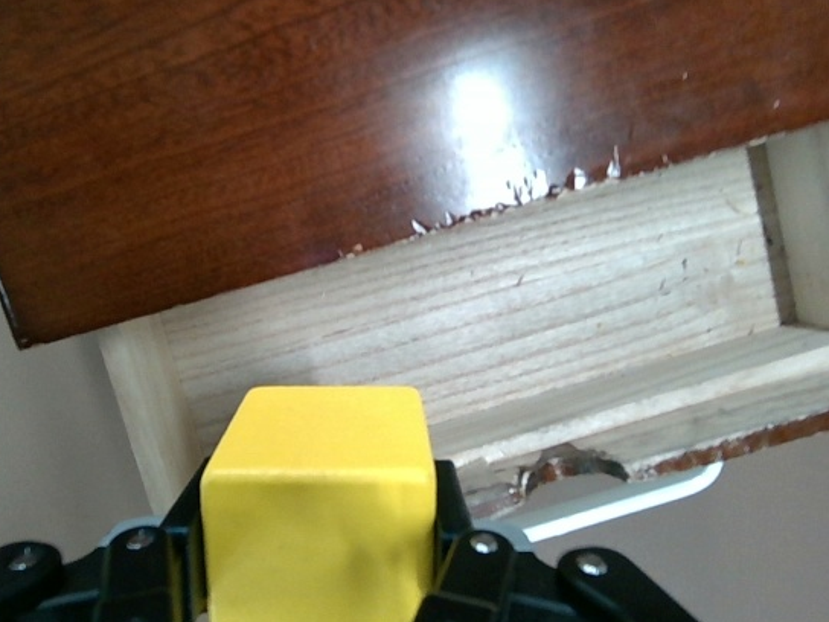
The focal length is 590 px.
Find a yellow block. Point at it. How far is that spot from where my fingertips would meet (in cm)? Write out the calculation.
Where the fingertips would meet: at (332, 491), depth ≈ 16.4 cm
Yellow block: at (317, 484), depth ≈ 12.3 cm
Ahead = object depth − fingertip depth = 12.3 − 16.4 = -4.1 cm
Right of the fingertips ≈ 0.0 cm
Down from the fingertips ≈ -1.6 cm
Distance = √(ahead² + right² + down²) = √((-4.1)² + 0.0² + (-1.6)²) = 4.4 cm
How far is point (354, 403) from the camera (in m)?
0.158
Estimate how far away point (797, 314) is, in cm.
29.8
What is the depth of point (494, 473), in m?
0.245
